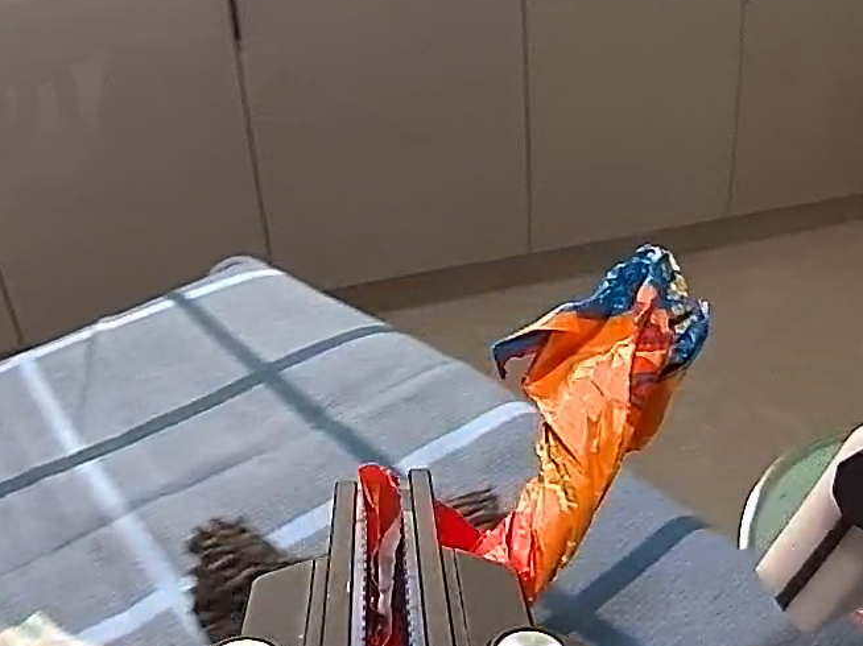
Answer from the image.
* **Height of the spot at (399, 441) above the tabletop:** 0 inches
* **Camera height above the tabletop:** 10 inches
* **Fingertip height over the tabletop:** 6 inches
